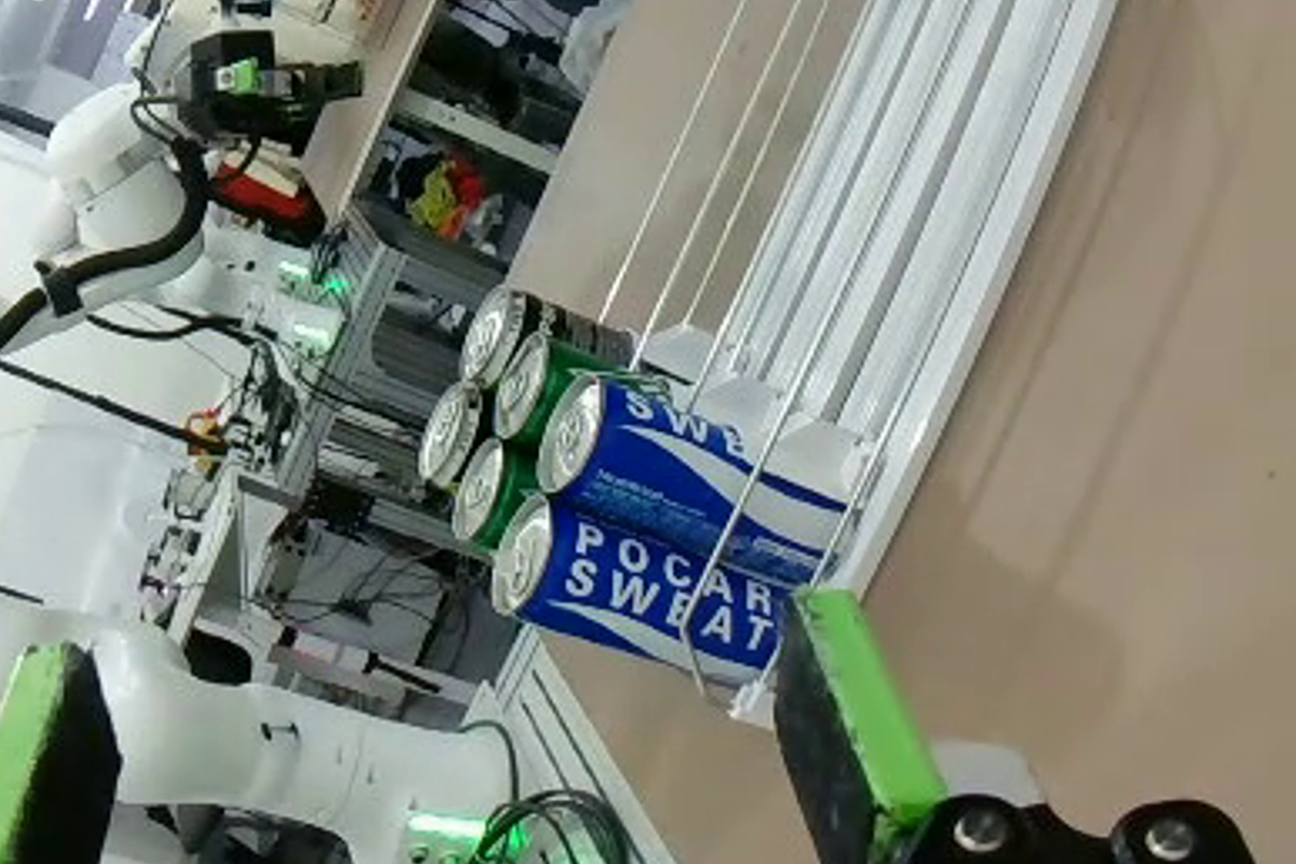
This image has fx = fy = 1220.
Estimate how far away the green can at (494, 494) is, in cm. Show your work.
Real size ≈ 4.9 cm
Opposite edges: (469, 545), (517, 449)
Apparent size = √((517 - 469)² + (545 - 449)²) = 107 px
Distance = focal length × real size / apparent size = 1220 × 4.9 / 107 = 55.9 cm
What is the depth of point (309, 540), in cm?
342.8
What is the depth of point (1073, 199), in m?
0.46
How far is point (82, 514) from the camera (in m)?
2.92
